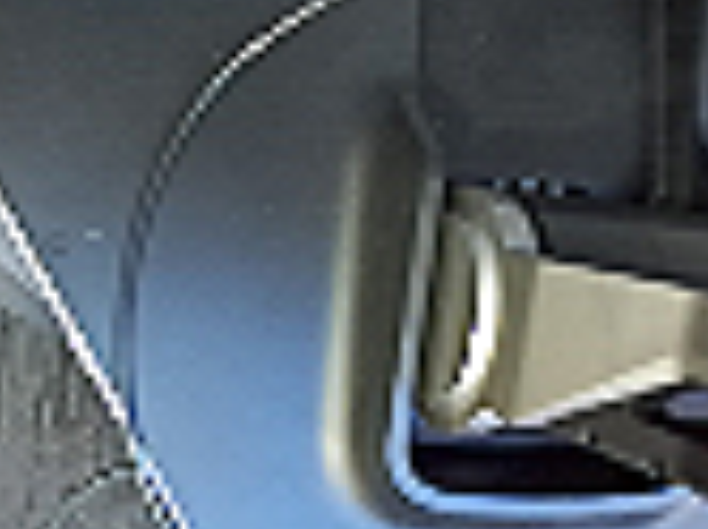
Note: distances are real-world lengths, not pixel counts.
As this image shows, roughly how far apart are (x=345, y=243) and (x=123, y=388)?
0.138m

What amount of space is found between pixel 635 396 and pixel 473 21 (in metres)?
0.272

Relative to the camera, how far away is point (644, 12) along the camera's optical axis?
0.525 meters

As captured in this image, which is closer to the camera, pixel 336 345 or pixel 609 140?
pixel 336 345

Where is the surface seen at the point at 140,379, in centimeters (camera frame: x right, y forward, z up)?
(-11.0, 38.4, -5.9)

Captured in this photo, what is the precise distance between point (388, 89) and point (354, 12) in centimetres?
4.5

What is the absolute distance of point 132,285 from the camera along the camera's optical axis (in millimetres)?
383

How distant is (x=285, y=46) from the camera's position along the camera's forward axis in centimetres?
40.8

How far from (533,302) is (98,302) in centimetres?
21.0

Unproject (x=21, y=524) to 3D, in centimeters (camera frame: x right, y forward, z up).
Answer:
(-31.6, 69.7, -24.7)

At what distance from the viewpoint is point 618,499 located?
452 mm

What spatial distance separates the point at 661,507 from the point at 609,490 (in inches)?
1.78

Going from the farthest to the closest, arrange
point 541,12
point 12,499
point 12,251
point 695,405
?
point 12,499 → point 541,12 → point 12,251 → point 695,405

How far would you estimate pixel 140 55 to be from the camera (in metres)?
0.384

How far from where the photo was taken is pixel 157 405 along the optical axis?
0.387 metres

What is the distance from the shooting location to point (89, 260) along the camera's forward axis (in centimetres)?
37.7

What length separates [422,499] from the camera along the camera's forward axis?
0.416m

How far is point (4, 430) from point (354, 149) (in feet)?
1.521

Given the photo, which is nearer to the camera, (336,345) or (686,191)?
(336,345)

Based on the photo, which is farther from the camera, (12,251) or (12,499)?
(12,499)

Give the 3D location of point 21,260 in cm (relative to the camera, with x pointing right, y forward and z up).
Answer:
(-16.6, 37.4, 0.2)

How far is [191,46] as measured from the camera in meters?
0.391

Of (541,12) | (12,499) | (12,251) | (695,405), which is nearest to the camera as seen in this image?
(695,405)
